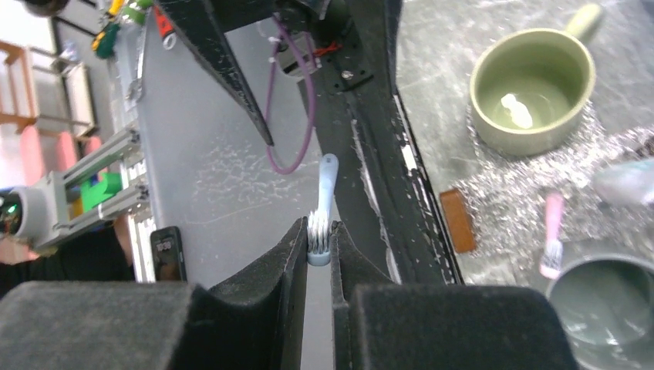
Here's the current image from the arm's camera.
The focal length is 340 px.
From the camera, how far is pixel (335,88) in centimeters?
46
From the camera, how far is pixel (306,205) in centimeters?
48
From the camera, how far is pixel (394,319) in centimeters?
3
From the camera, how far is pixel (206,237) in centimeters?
57
